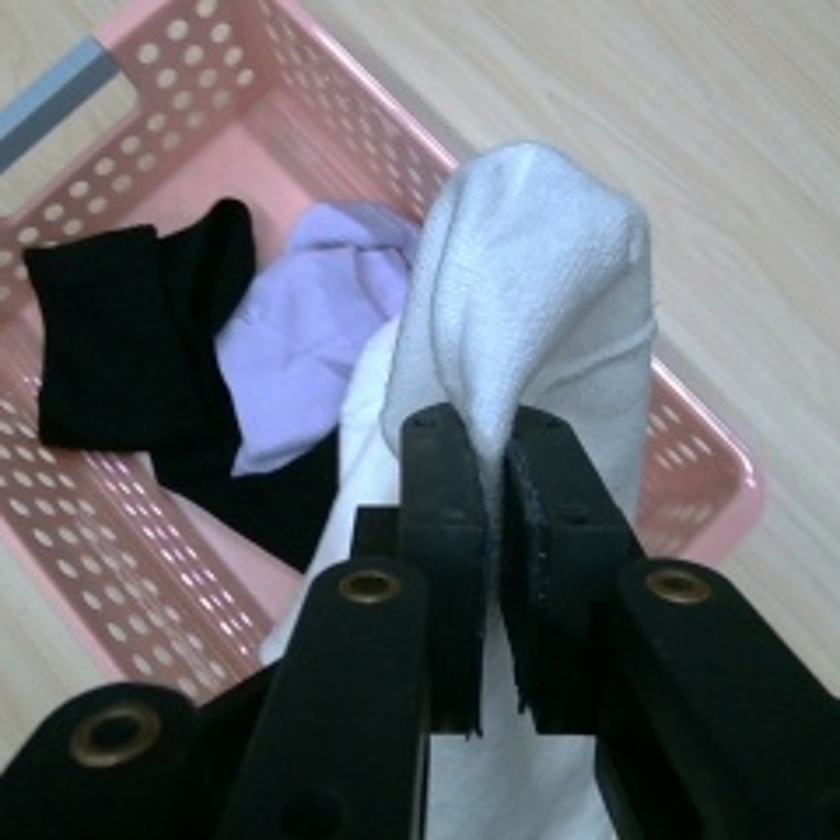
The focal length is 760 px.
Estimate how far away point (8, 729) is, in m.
0.34
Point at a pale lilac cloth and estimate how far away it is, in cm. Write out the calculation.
Pixel: (306, 330)
Endpoints: (239, 445), (378, 206)
Size in pixels = sqrt((378 - 239)^2 + (445 - 206)^2) = 276 px
Physical size ≈ 12.5 cm
Depth = focal length * physical size / size in pixels = 760 * 12.5 / 276 = 34.4 cm
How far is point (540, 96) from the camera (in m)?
0.36
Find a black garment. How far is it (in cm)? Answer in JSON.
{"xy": [131, 330], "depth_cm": 31.9}
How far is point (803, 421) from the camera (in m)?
0.33
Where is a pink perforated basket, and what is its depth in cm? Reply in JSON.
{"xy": [1, 383], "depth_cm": 34.6}
